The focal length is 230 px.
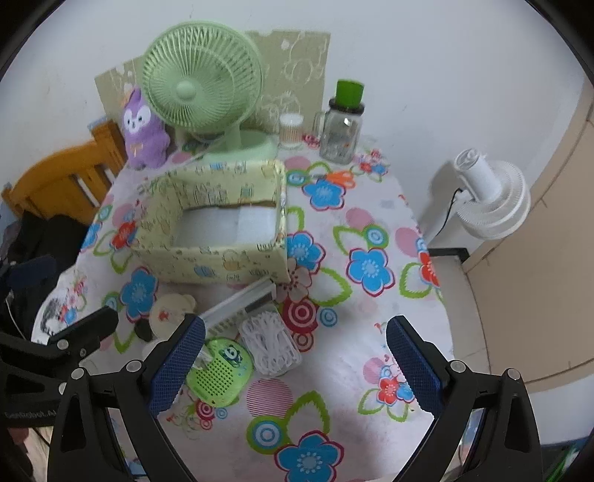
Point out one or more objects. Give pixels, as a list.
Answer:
- white floor fan [490, 199]

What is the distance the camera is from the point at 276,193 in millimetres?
354

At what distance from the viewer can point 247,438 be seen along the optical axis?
0.210 m

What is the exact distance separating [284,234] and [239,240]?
0.126m

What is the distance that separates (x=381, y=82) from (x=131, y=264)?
0.665 metres

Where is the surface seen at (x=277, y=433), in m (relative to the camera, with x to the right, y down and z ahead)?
(-0.022, 0.221, 0.216)

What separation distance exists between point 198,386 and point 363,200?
0.412 m

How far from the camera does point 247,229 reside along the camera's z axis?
0.362m

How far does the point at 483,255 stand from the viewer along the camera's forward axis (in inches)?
38.28

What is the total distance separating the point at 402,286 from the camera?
0.326 m

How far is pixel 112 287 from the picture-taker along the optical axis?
300mm

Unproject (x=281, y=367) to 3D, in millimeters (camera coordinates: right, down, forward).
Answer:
(-17, 140, 255)

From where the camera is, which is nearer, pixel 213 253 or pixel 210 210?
pixel 213 253

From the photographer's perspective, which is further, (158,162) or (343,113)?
(158,162)

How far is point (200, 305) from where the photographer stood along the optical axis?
0.985ft

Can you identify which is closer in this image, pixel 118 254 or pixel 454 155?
pixel 118 254

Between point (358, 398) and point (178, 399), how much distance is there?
0.775ft

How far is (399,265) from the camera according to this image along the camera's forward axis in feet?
1.131
